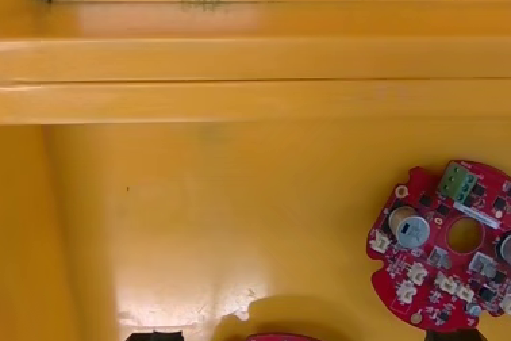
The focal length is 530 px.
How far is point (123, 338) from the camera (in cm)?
28.8
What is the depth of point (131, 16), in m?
0.223
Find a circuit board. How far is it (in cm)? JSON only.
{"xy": [423, 282], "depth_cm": 26.8}
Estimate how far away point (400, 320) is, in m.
0.292
